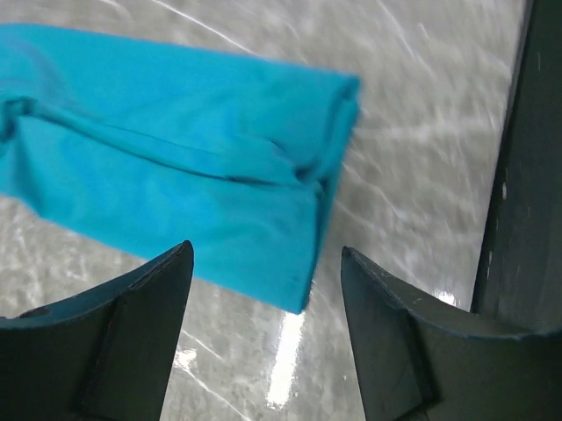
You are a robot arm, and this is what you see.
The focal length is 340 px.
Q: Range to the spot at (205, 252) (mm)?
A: Somewhere near 316 mm.
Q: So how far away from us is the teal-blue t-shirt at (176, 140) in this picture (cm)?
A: Maybe 33.7 cm.
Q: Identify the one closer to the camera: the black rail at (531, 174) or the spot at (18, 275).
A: The black rail at (531, 174) is closer.
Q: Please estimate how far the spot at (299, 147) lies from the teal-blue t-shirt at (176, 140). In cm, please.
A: It comes to 12.4 cm.
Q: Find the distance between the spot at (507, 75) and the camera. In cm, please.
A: 27.0 cm or so.
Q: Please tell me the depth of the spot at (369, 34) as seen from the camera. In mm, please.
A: Roughly 303 mm from the viewpoint.
